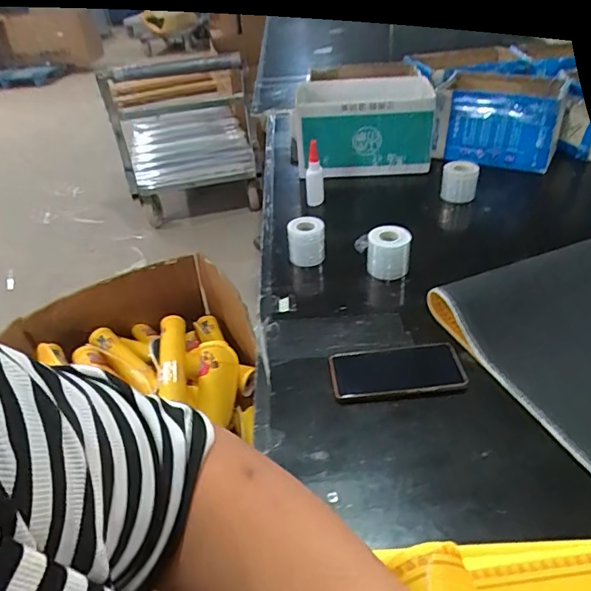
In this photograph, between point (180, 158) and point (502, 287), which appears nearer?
point (502, 287)

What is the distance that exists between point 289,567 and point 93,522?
0.349 feet

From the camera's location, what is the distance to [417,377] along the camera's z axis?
63.5cm

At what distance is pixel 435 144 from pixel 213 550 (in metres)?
1.045

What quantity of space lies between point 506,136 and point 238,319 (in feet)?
2.693

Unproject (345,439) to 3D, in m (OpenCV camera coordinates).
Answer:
(0.058, 0.167, 0.585)

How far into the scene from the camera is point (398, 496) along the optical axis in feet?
1.722

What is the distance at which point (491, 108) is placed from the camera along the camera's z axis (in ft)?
3.469

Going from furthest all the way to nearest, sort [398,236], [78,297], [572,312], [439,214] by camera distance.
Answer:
[78,297], [439,214], [398,236], [572,312]

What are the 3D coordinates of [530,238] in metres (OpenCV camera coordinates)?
(0.569, -0.138, 1.219)

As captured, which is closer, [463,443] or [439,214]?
[463,443]

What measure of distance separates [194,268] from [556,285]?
3.032 feet

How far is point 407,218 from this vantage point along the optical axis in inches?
40.31

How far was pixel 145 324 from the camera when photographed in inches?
56.90

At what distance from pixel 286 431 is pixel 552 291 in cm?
40.0

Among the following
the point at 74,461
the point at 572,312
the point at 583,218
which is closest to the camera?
the point at 74,461

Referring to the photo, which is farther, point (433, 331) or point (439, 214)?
point (439, 214)

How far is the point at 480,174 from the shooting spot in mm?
982

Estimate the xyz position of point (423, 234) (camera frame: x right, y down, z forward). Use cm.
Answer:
(26.4, -12.6, 103.8)

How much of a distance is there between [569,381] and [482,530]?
0.822 feet

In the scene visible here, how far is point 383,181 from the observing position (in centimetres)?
109.7

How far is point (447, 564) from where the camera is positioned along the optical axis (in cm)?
36.3

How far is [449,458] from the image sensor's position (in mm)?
559
